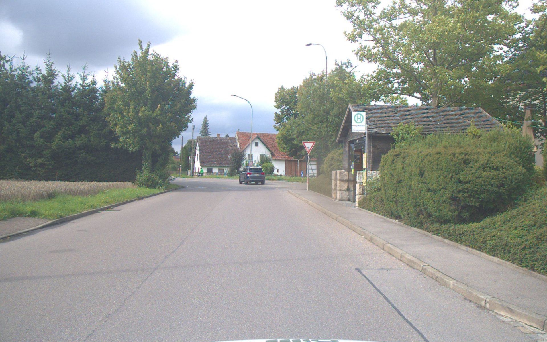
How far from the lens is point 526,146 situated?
8.75m

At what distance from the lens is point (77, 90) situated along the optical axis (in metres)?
34.4

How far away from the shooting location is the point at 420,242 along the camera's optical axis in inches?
350

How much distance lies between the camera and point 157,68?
99.4 ft

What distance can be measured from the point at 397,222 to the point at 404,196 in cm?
87

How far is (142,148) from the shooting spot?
3174 cm

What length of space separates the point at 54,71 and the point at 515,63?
30774 mm

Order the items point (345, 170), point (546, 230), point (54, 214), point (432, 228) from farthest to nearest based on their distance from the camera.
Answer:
point (345, 170)
point (54, 214)
point (432, 228)
point (546, 230)

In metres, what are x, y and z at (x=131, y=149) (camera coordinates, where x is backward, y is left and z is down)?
(-32.72, 10.43, -1.27)

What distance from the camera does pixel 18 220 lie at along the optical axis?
12.2m

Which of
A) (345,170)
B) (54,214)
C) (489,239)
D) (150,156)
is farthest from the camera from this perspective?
(150,156)

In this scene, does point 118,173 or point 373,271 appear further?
point 118,173

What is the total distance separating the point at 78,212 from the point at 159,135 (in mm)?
18707

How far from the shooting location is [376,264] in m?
7.42

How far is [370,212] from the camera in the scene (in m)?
14.8

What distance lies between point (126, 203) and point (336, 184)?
9.32 m

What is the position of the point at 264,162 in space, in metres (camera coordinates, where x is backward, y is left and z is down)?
(-73.21, 2.09, -0.86)

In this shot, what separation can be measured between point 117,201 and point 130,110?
1296 centimetres

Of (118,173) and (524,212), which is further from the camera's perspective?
(118,173)

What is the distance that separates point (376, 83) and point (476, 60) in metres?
5.00

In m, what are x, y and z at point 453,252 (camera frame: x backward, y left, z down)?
(-7.89, -3.01, 1.38)

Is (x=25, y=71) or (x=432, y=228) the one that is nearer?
(x=432, y=228)

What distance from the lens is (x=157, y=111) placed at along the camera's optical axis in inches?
1176
